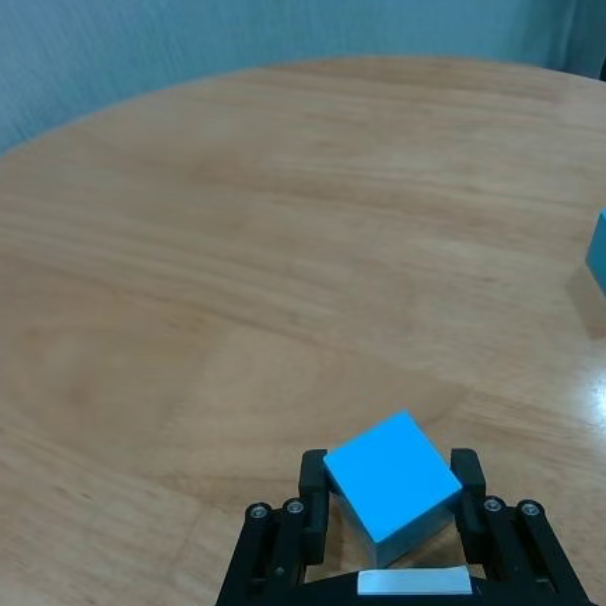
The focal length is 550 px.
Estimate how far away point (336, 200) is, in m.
0.286
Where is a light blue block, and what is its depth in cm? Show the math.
Pixel: (391, 486)
Edge pixels: (365, 431), (425, 536)
Size in pixels = sqrt((425 - 365)^2 + (536 - 431)^2) = 121 px
True size: about 3.6 cm
Distance from the camera = focal length * true size / size in pixels = 550 * 3.6 / 121 = 16.4 cm
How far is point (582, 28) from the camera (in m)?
1.143
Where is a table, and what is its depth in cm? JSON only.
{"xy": [196, 287], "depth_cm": 26.2}
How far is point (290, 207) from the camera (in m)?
0.288
